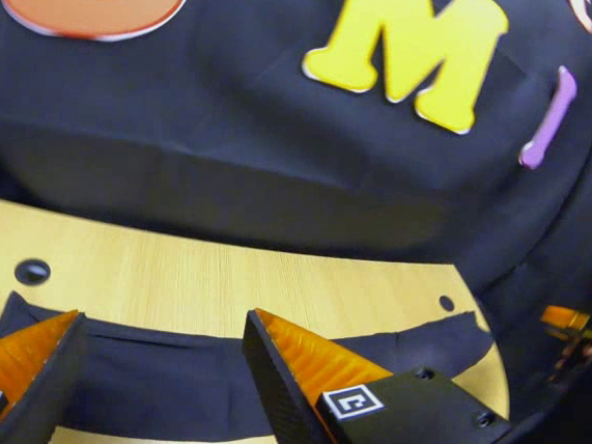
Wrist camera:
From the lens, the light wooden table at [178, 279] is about 0.445 metres away.
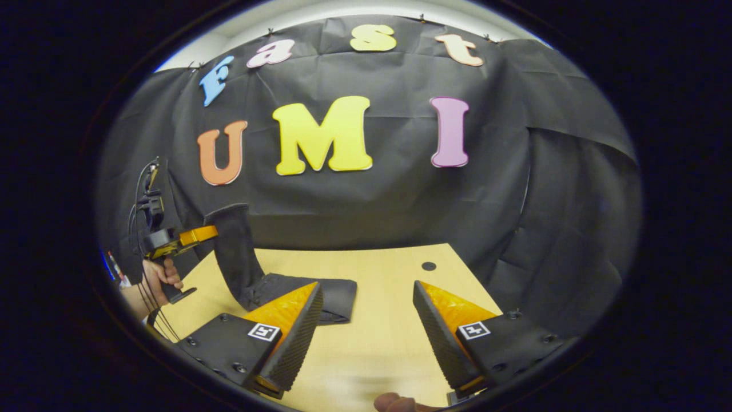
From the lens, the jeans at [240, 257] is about 0.396 metres away.
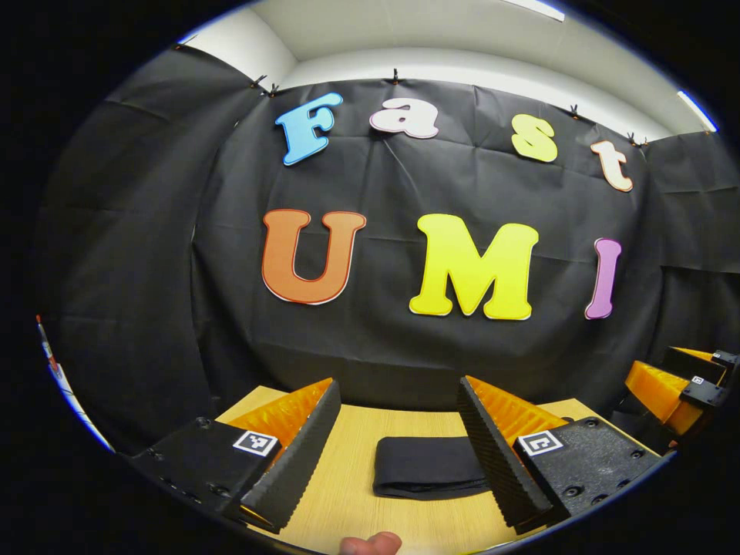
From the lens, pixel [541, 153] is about 0.560 metres away.
